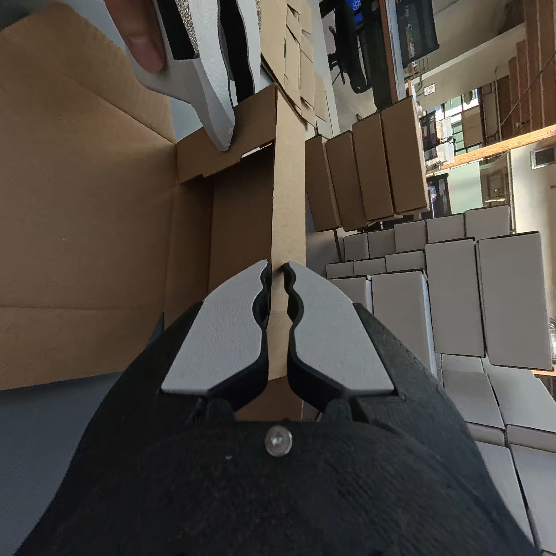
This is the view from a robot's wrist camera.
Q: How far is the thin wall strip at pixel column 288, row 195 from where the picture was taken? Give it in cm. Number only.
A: 15.6
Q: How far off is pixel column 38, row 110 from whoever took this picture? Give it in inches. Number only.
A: 5.2
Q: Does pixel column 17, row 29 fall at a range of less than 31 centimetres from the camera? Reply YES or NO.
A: YES
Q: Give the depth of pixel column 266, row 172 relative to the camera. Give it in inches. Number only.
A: 7.4
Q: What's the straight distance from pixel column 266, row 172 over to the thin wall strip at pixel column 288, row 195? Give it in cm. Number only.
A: 4.7
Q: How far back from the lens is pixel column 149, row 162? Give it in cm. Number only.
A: 18.3
